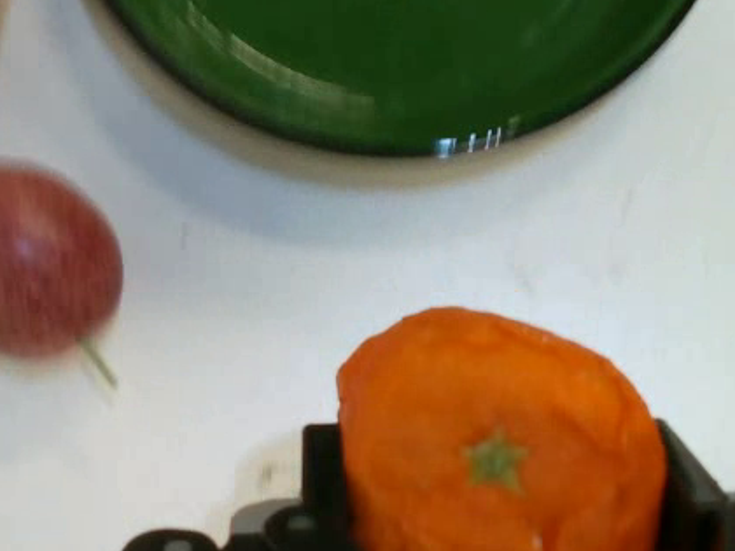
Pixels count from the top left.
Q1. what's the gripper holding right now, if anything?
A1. it looks like it's holding an orange fruit with a small green star-shaped stem mark.

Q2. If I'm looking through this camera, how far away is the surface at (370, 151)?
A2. 14 inches

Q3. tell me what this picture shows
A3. a black gripper has an orange fruit between its jaws over a white surface, with a dark red round fruit to the left and part of a green dish at the top.

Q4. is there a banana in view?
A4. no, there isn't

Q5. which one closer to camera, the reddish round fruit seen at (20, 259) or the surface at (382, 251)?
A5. the reddish round fruit seen at (20, 259)

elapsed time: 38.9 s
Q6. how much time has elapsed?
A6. 38.9 s

